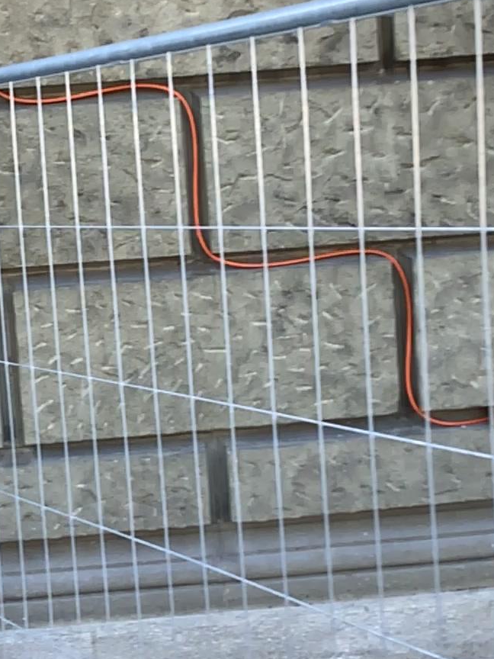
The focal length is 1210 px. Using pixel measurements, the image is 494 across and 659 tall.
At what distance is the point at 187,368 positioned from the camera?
11.1ft

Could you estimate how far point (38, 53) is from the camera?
3290 millimetres

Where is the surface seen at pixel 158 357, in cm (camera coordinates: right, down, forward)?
(-25, 8, 340)

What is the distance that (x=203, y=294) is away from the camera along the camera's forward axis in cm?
337

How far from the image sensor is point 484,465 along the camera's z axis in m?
3.60

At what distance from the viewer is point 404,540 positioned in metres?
3.61

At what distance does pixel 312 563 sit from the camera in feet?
11.8

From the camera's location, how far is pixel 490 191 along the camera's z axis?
3.42 m

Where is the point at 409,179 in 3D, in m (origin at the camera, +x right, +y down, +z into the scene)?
(0.26, -0.24, 1.94)

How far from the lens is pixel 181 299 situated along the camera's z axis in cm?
336

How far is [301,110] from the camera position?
196 cm
